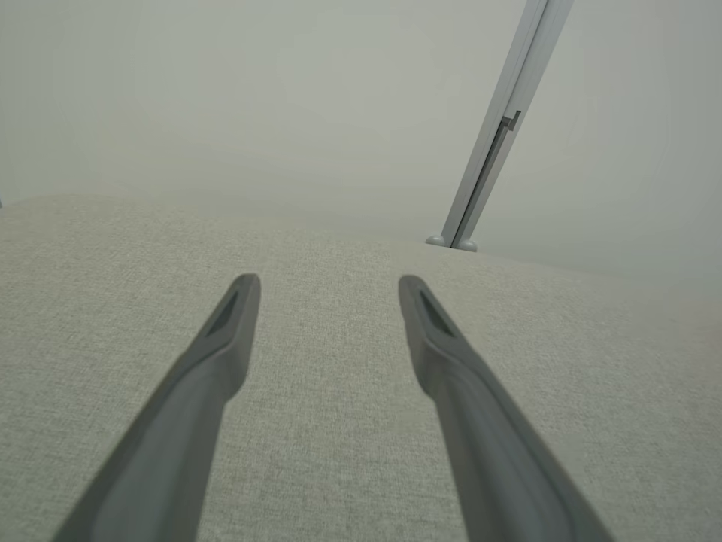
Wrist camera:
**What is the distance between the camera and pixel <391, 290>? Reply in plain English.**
Its depth is about 35.4 cm.

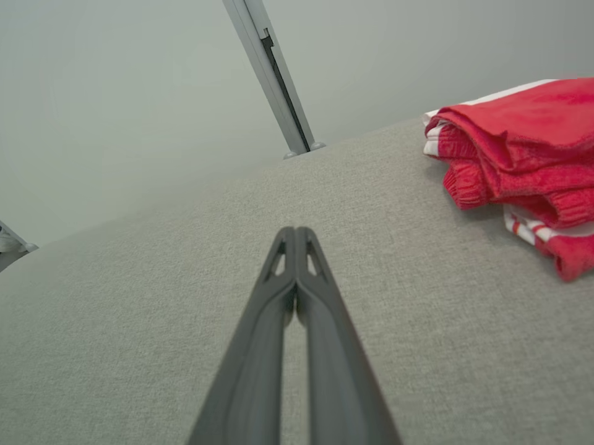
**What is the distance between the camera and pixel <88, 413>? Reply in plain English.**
Its depth is about 21.8 cm.

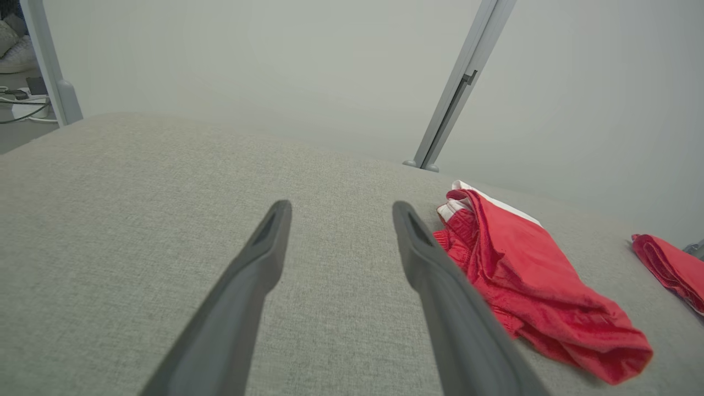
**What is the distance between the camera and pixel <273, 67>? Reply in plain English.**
Its depth is about 64.1 cm.

